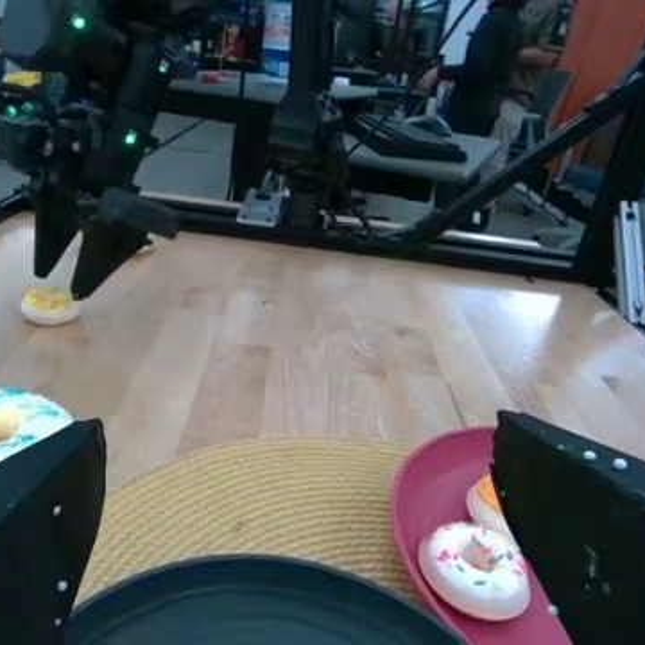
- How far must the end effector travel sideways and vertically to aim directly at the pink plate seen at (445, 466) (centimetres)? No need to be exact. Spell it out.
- Eleven centimetres to the right, then fourteen centimetres down
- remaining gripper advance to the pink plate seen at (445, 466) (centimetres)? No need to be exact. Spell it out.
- Twenty centimetres
